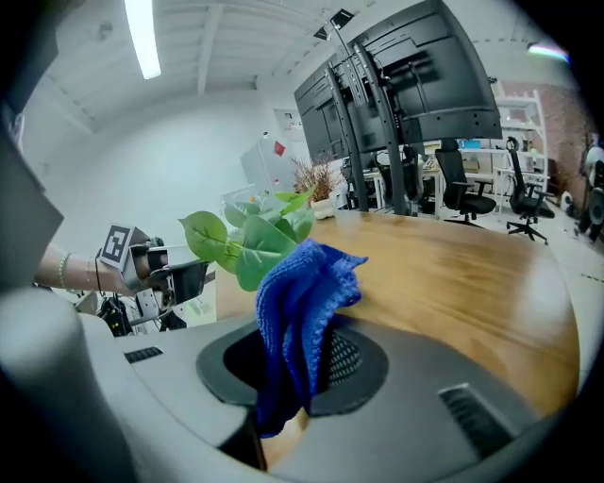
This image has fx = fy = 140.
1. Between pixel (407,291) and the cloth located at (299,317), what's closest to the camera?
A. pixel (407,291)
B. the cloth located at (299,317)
B. the cloth located at (299,317)
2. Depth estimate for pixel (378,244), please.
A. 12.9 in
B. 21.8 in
A. 12.9 in
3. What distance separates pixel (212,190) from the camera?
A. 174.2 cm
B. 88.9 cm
A. 174.2 cm
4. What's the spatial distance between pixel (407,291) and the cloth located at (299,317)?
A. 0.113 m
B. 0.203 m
B. 0.203 m
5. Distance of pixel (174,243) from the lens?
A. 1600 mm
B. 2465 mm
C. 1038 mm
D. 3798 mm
A. 1600 mm
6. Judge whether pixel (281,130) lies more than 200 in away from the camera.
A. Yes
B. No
B. No
